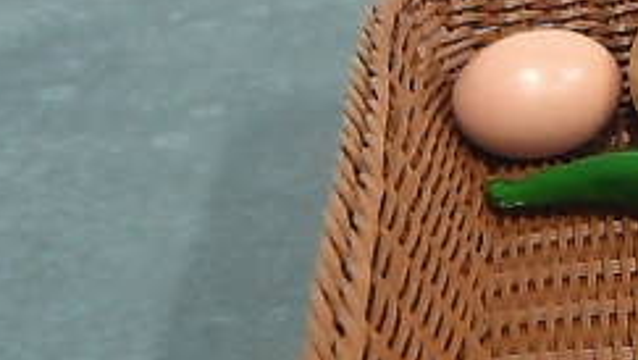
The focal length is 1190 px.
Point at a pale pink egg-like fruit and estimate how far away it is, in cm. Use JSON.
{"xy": [534, 95], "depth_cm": 39.6}
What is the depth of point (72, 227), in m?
0.420
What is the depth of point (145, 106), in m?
0.502
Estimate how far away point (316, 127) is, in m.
0.474
